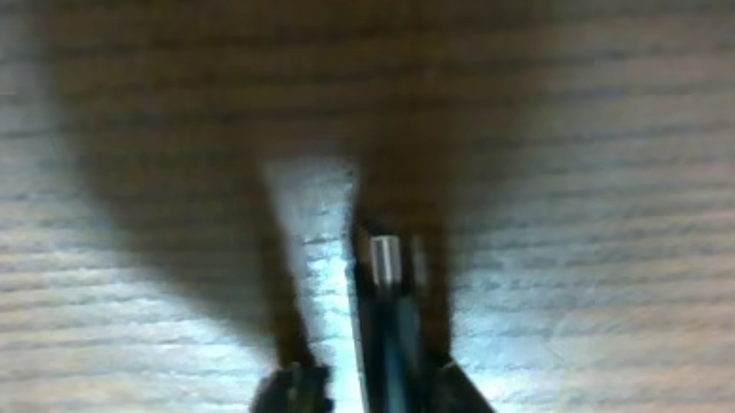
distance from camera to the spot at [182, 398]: 9.8 cm
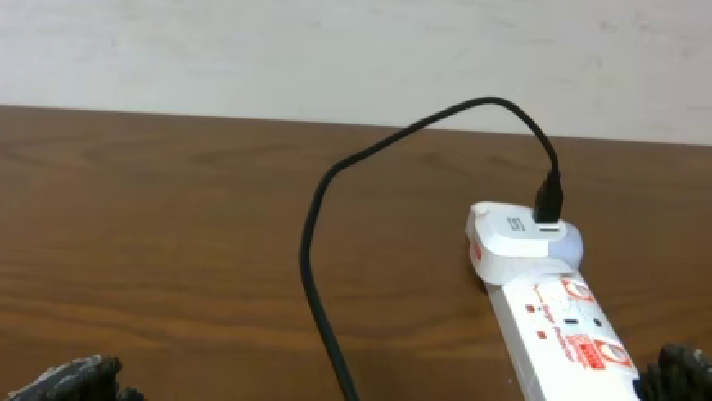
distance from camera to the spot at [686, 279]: 39.7 cm
